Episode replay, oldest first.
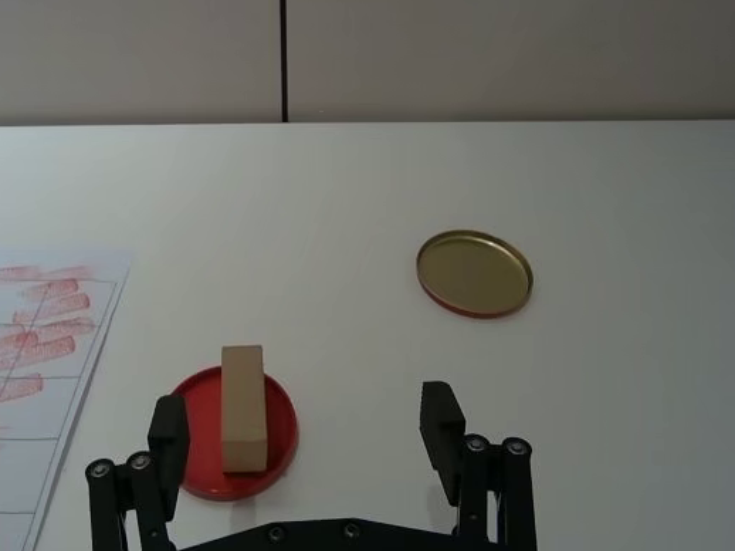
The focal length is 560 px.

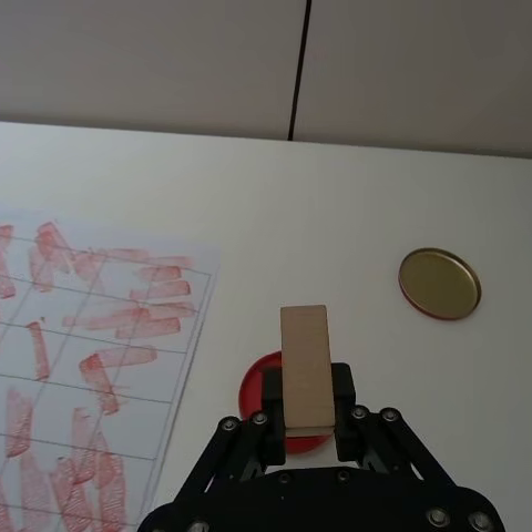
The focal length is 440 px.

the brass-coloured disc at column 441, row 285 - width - 6.8 cm
